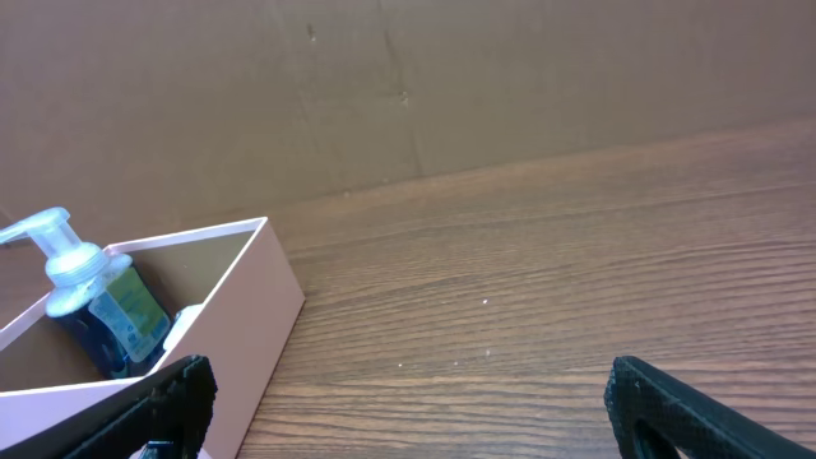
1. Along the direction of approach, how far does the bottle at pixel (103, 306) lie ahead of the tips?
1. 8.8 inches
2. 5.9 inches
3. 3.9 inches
1
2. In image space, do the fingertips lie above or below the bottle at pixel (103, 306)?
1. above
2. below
2
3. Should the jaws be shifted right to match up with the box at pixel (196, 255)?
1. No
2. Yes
1
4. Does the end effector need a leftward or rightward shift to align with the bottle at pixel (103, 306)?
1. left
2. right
1
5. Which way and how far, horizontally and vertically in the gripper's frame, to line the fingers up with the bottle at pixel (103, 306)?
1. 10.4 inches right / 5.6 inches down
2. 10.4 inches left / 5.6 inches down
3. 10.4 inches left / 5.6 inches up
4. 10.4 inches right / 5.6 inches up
2
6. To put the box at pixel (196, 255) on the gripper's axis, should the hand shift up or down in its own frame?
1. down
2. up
1
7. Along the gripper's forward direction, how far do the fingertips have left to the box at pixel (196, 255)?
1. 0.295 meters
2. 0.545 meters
1
